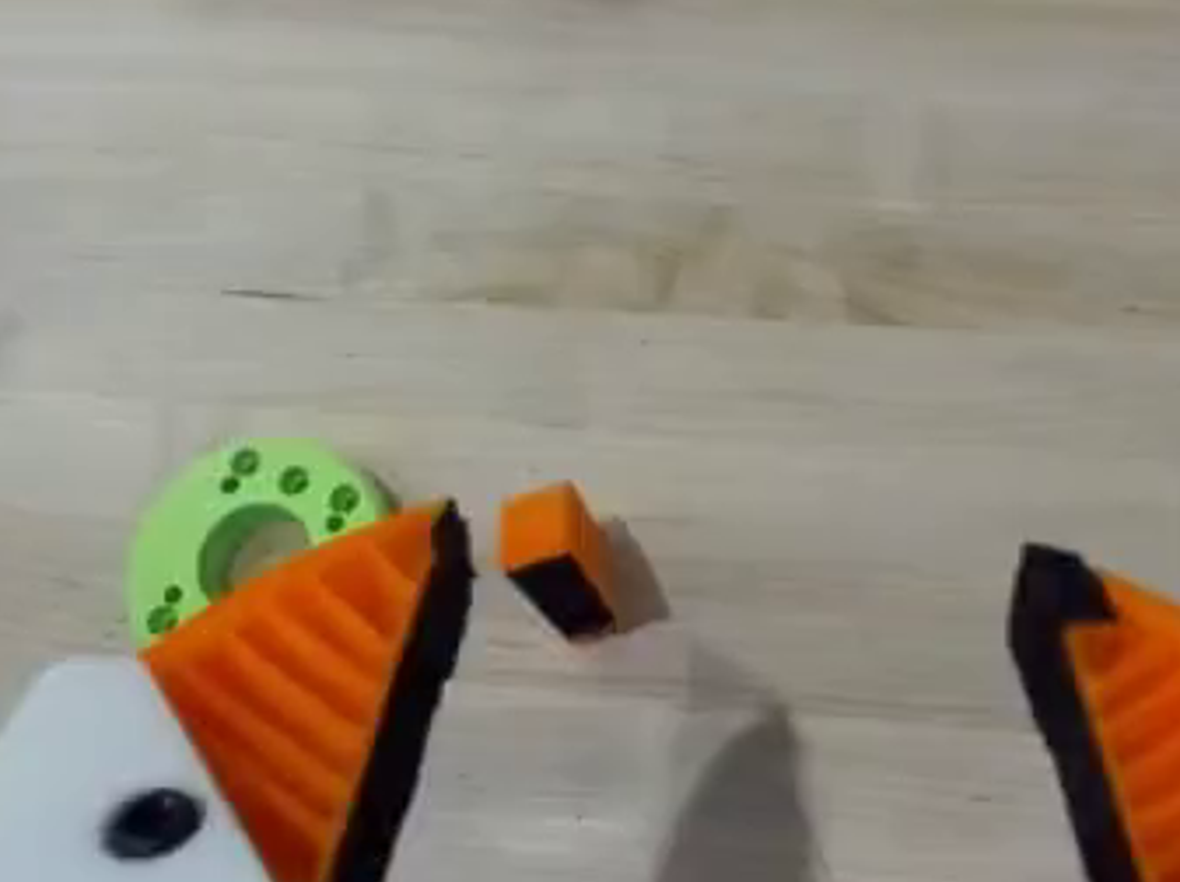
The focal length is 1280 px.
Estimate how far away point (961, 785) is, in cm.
39.1
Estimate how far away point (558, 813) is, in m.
0.399
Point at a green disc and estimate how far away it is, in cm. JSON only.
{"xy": [271, 495], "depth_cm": 42.3}
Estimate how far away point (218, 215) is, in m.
0.486
